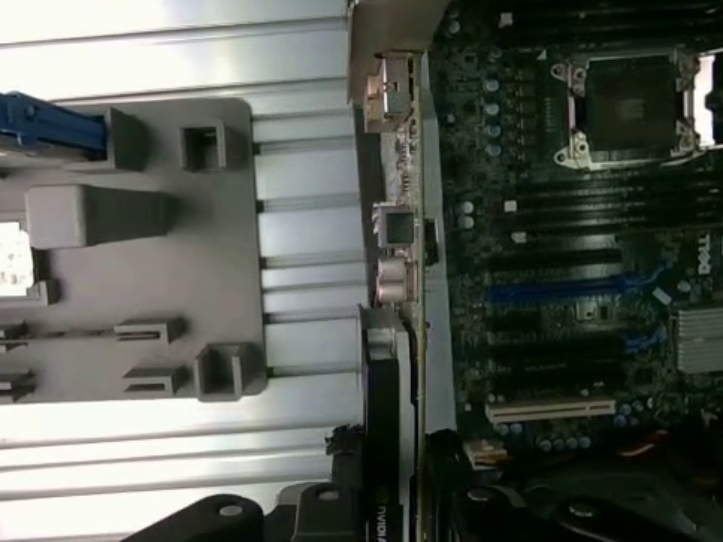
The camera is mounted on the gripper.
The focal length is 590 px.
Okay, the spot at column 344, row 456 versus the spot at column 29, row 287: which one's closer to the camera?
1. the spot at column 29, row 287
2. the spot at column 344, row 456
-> 2. the spot at column 344, row 456
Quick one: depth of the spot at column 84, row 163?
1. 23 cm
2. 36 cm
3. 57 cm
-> 2. 36 cm
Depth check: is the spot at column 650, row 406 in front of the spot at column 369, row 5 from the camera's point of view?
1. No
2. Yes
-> 1. No
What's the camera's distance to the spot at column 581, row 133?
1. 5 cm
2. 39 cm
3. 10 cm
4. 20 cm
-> 2. 39 cm
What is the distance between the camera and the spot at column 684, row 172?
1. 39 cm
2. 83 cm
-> 1. 39 cm
